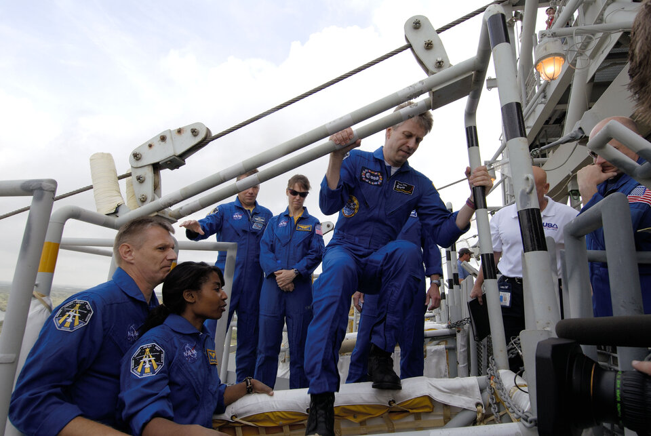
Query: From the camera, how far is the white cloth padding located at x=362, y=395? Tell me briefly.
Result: 2.65 m from the camera.
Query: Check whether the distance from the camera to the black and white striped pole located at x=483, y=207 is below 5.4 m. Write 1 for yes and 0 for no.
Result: 1
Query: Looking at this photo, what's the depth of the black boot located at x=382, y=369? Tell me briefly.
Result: Its depth is about 2.68 m.
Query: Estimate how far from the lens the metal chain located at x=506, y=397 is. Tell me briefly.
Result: Around 2.15 m.
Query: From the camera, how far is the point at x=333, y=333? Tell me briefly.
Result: Roughly 2.59 m from the viewpoint.
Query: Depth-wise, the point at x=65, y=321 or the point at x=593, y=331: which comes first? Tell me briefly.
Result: Going with the point at x=593, y=331.
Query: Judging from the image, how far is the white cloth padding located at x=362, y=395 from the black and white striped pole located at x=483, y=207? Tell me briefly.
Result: My estimate is 1.07 m.
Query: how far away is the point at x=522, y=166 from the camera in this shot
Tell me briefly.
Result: Its depth is about 2.08 m.
